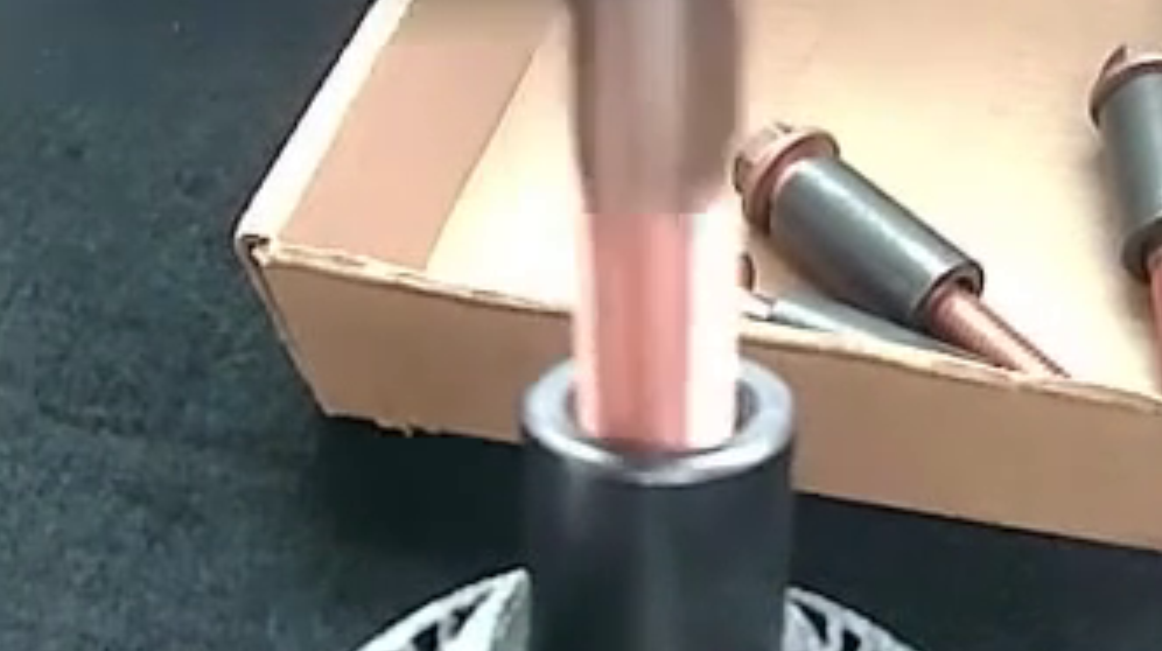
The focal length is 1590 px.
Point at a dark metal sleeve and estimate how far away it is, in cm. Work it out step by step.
Position in the image: (656, 554)
Edge pixels: (530, 623), (782, 623)
Apparent span = 782 − 530 = 252 px
True span ≈ 1.9 cm
Distance = focal length × true span ÷ apparent span = 1590 × 1.9 ÷ 252 = 12.0 cm
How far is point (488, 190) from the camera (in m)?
0.30
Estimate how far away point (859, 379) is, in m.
0.23
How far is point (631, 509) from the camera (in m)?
0.11
